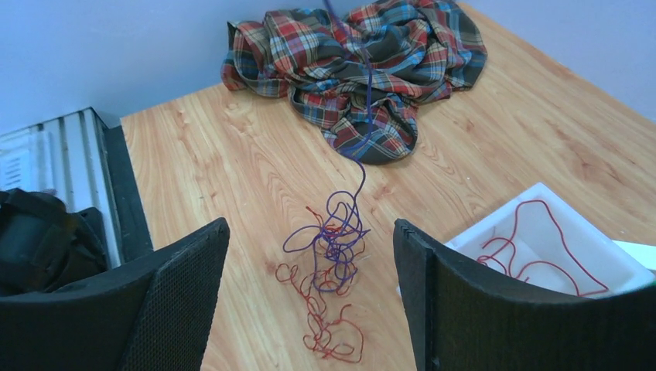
camera range to the point at (329, 199): 0.430 m
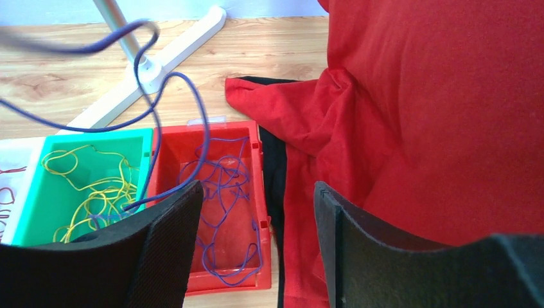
camera range to the point at (90, 17): 0.503 m
